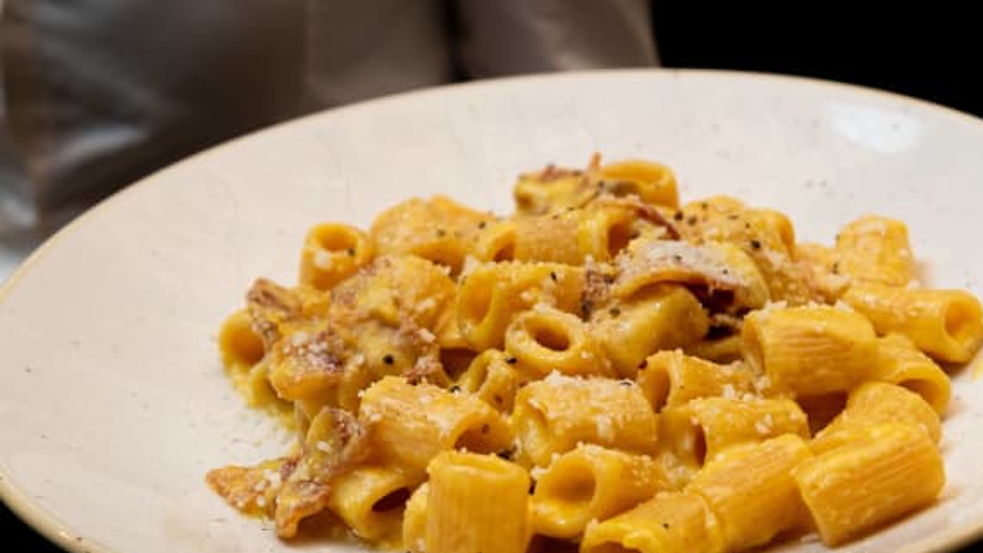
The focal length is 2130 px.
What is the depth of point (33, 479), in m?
0.41
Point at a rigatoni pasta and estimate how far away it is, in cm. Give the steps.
Position in the image: (593, 385)
Endpoints: (241, 391), (971, 357)
Apparent size = sqrt((971 - 241)^2 + (391 - 357)^2) = 731 px
Physical size ≈ 15.3 cm
Depth = focal length * physical size / apparent size = 2130 * 15.3 / 731 = 44.6 cm
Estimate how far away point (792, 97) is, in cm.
55.7
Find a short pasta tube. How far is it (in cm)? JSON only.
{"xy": [476, 528], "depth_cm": 39.7}
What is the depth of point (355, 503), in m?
0.43
